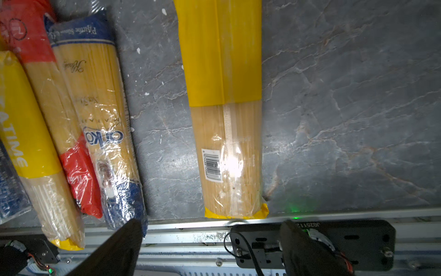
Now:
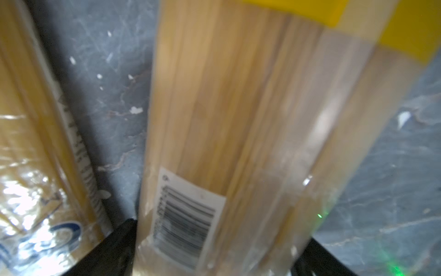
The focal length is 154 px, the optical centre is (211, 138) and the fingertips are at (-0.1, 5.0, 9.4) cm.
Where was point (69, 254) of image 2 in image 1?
[118, 144]
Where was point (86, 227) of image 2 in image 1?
[124, 136]
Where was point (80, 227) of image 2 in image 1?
[122, 135]
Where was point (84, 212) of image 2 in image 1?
[124, 130]
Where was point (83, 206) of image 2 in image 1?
[124, 128]
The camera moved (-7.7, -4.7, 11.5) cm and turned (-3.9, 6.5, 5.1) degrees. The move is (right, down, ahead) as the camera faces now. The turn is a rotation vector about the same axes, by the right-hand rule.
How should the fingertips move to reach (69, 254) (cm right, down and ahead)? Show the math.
In image 1: (118, 144)
Lens distortion: small
Corrected for the turn = (118, 144) rotated by (3.9, -6.5, -5.1) degrees = (93, 143)
Parallax in y = 143 − 254 = -111 px
Pixels from centre = 143 − 138 = 5 px
Depth = (focal length × move down − pixels from centre × move ahead) ÷ parallax = (154 × (-4.7) − 5 × 11.5) ÷ (-111) = (-723.8 − 57.5) ÷ (-111) = -781.3 ÷ (-111) = 7.0 cm
Right of the camera ≈ -6.5 cm
Down from the camera ≈ 5.0 cm
Offset = (right, down, depth) − fingertips = (-6.5, 5.0, 7.0) − (-0.1, 5.0, 9.4) = (-6.4, 0.0, -2.4) cm
Would the fingertips close on that exact spot? no
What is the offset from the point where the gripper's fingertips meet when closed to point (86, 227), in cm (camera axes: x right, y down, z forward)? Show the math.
In image 1: (124, 136)
Lens distortion: small
Corrected for the turn = (124, 136) rotated by (3.9, -6.5, -5.1) degrees = (99, 134)
Parallax in y = 134 − 227 = -93 px
Pixels from centre = 134 − 138 = -4 px
Depth = (focal length × move down − pixels from centre × move ahead) ÷ parallax = (154 × (-4.7) − (-4) × 11.5) ÷ (-93) = (-723.8 − (-46)) ÷ (-93) = -677.8 ÷ (-93) = 7.3 cm
Right of the camera ≈ -5.9 cm
Down from the camera ≈ 3.9 cm
Offset = (right, down, depth) − fingertips = (-5.9, 3.9, 7.3) − (-0.1, 5.0, 9.4) = (-5.8, -1.1, -2.1) cm
Would the fingertips close on that exact spot? no
